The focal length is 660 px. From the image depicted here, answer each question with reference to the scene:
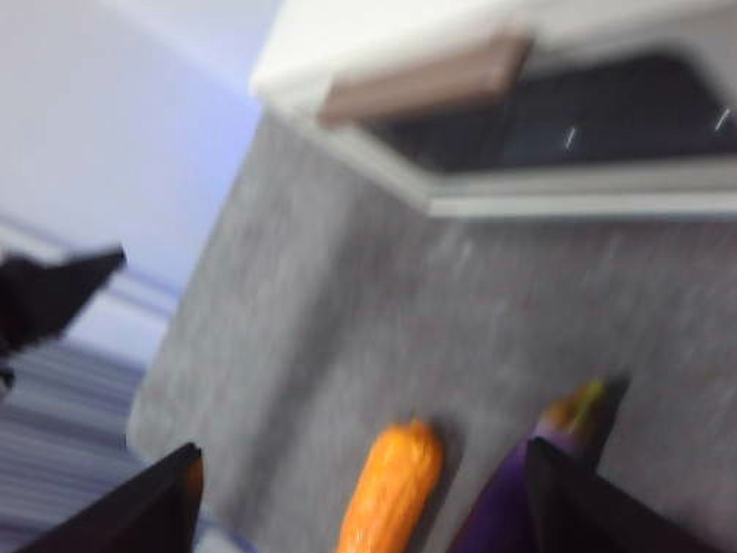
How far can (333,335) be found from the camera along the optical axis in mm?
599

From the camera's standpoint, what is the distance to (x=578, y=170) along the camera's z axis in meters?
0.38

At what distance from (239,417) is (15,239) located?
901 mm

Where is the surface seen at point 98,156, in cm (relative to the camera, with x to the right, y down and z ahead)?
(-54.8, -24.4, 135.5)

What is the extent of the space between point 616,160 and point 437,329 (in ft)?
0.65

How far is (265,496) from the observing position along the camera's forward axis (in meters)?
0.57

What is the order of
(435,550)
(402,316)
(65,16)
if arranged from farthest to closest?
(65,16) → (402,316) → (435,550)

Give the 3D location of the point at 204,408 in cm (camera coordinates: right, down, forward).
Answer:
(-18.0, 14.5, 72.0)

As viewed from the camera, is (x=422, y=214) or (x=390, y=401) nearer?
(x=390, y=401)

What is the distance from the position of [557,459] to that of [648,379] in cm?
28.4

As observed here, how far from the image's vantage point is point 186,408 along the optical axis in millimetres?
753

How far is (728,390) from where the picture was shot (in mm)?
332

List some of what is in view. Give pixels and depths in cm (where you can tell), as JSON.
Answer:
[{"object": "oven", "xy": [542, 115]}, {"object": "corn cob", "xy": [384, 518], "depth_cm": 41.6}]

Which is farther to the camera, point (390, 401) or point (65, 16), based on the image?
point (65, 16)

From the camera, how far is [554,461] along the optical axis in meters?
0.11

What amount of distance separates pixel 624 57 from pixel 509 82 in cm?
4.6

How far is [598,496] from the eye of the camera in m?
0.10

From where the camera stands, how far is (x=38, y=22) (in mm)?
1225
